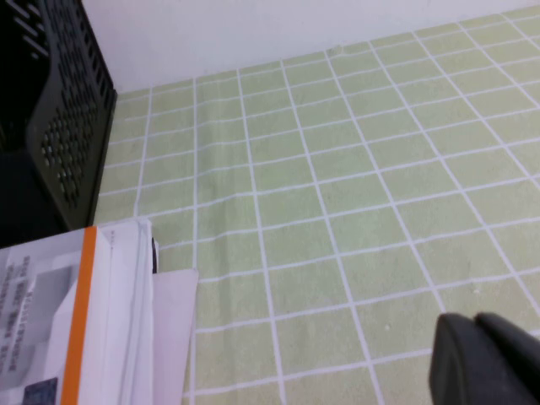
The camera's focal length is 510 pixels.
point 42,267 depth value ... 290mm
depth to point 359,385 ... 260mm
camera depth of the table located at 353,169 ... 381mm
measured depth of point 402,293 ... 296mm
